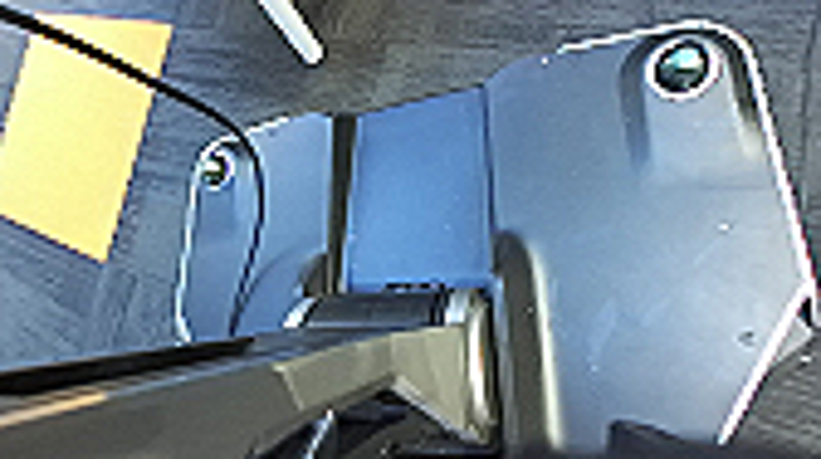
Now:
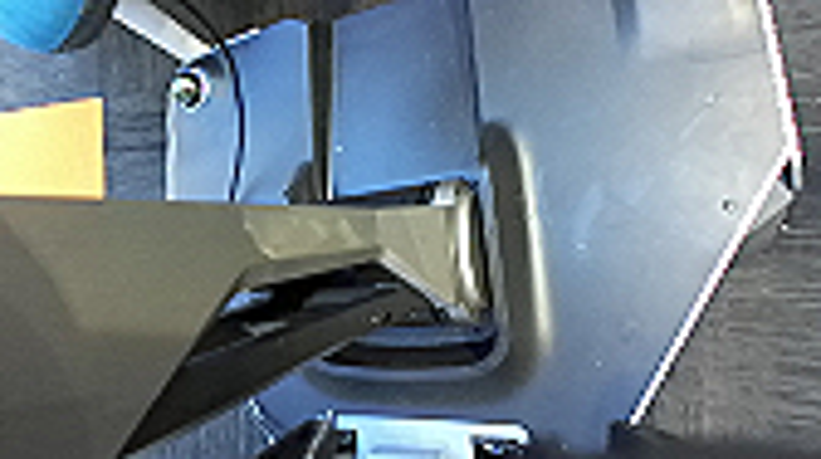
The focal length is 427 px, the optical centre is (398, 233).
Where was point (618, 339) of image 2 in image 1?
out of view
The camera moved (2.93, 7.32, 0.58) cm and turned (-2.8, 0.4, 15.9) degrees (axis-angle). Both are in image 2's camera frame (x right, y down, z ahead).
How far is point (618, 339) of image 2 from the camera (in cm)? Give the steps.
Same point in image 1: out of view, so can't triangulate
Estimated depth ≈ 35.3 cm
